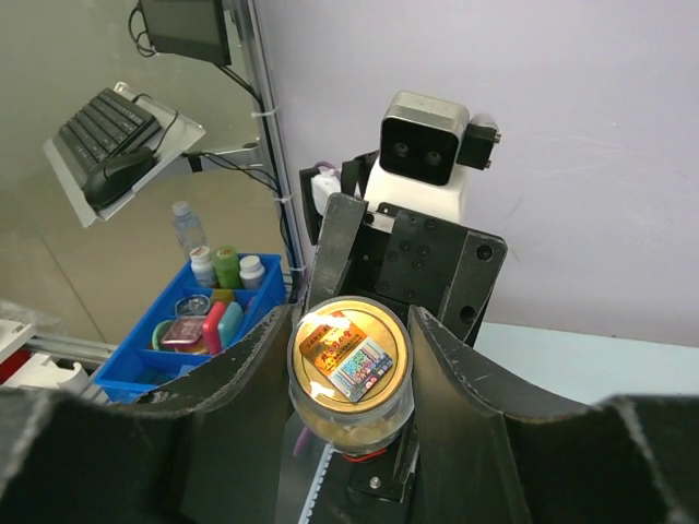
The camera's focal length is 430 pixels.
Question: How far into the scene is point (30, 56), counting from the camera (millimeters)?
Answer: Point (30, 56) sits about 896 mm away.

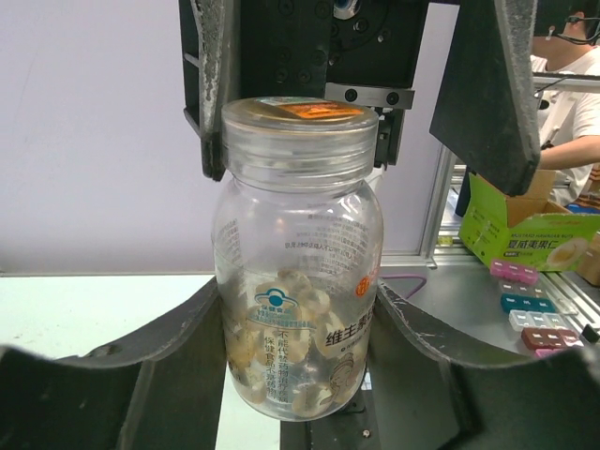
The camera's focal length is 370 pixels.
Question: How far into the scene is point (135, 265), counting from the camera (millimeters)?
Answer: Point (135, 265) sits about 869 mm away.

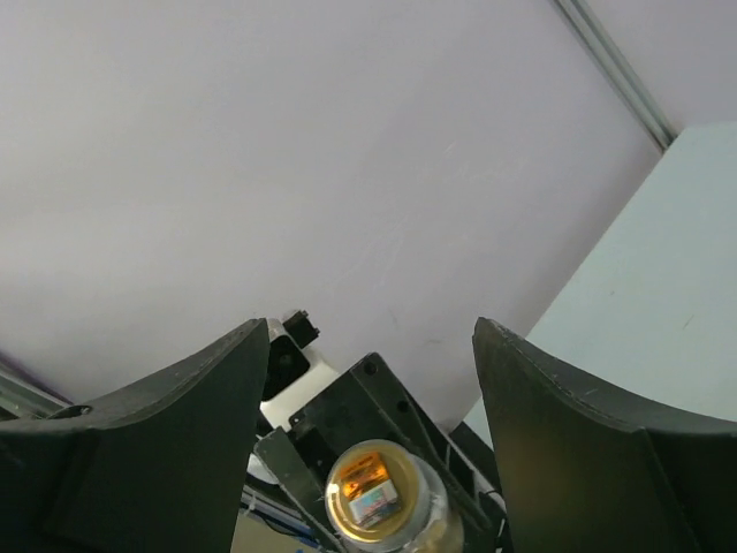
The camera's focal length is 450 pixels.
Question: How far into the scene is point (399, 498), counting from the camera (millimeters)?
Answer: Point (399, 498) sits about 175 mm away.

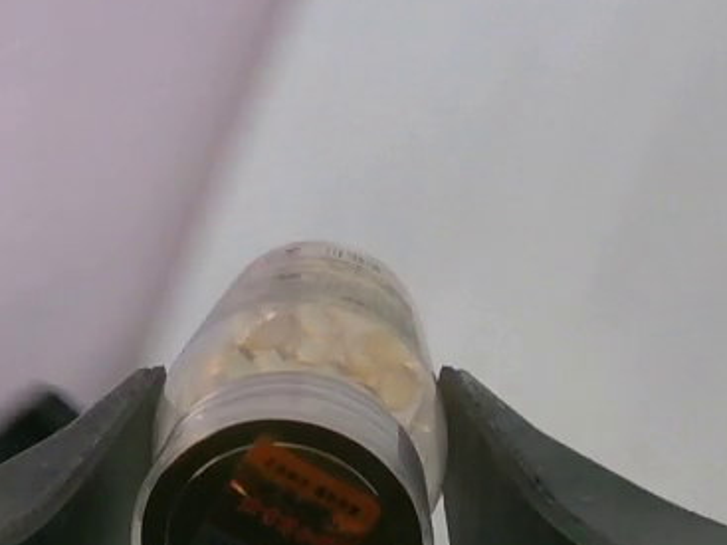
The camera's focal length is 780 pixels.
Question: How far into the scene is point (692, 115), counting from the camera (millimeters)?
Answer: Point (692, 115) sits about 381 mm away.

